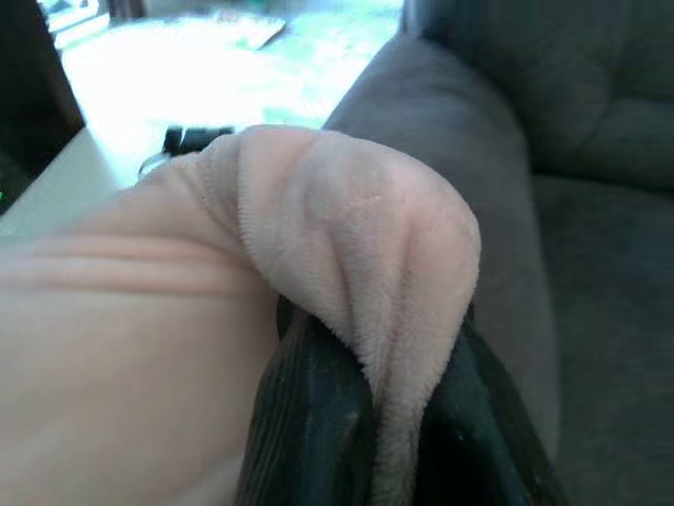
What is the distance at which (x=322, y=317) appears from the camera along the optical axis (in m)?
0.06

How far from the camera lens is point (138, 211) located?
10.9 centimetres

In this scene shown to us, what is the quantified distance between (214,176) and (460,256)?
0.06 m

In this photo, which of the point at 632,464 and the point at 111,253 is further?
the point at 632,464

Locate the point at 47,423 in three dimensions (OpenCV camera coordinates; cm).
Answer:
(-6.4, 3.8, 9.3)

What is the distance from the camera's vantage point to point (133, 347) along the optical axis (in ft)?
0.33

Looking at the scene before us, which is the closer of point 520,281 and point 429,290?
point 429,290

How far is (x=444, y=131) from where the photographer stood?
0.45 metres

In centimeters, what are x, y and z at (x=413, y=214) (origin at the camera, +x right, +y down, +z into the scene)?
(1.1, -0.5, 6.2)

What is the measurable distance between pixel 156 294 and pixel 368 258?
68 millimetres

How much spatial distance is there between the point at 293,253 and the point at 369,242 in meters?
0.01

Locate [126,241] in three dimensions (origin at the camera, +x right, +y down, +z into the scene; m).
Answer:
(-0.054, -0.002, 0.108)

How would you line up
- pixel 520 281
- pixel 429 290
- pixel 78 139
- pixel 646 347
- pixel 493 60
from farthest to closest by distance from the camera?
pixel 78 139
pixel 493 60
pixel 646 347
pixel 520 281
pixel 429 290

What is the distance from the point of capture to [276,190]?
0.263 ft

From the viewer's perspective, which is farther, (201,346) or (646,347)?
(646,347)

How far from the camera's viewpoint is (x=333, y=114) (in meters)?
0.49

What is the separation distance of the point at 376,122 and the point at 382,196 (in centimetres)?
40.2

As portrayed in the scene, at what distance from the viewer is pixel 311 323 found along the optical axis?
6.7cm

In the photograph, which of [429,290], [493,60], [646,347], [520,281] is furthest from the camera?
[493,60]

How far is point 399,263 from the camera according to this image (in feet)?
0.20

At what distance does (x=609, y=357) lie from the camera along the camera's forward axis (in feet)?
1.37

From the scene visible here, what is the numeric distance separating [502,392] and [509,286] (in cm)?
30.8

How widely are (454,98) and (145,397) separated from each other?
1.704 feet
